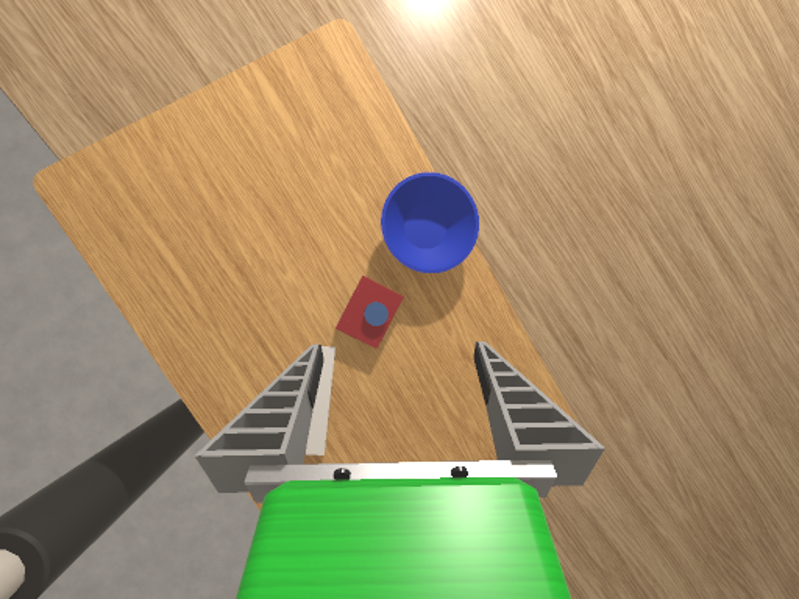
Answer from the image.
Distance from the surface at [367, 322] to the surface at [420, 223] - 12.7 centimeters
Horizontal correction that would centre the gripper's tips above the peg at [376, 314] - 0.7 centimeters
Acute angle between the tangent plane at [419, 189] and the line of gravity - 43°
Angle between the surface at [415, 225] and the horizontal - 0°
